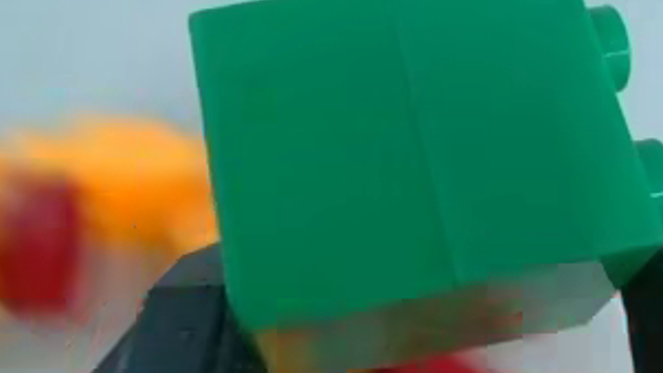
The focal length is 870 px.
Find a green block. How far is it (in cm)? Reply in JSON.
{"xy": [433, 183], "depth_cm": 7.9}
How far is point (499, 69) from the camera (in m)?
0.084
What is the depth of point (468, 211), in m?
0.078
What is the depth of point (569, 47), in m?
0.086
